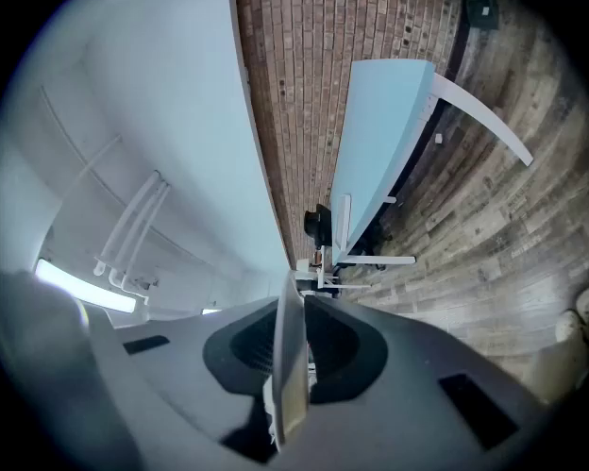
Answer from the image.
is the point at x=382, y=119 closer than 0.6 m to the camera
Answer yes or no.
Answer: yes
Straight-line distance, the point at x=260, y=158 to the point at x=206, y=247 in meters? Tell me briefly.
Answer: They're about 2.63 m apart.
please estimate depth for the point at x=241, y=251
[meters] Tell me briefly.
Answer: About 3.31 m from the camera.
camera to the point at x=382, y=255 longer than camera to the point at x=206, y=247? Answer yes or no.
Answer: no
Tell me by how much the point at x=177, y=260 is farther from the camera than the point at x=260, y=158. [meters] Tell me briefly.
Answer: Something like 1.00 m.
